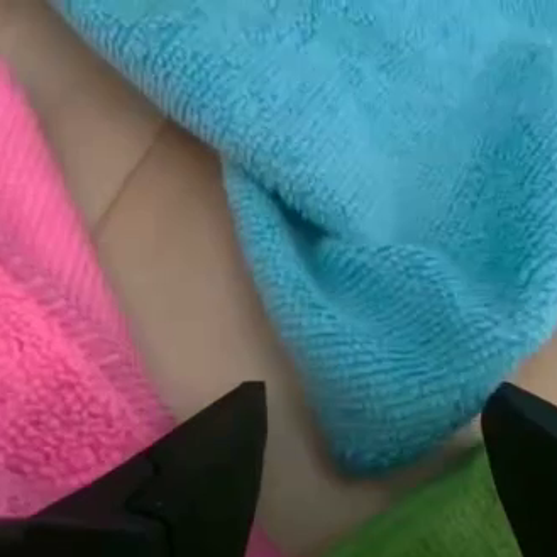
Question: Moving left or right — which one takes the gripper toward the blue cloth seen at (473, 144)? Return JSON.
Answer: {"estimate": "right"}

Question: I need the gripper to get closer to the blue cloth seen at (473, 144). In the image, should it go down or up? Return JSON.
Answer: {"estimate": "up"}

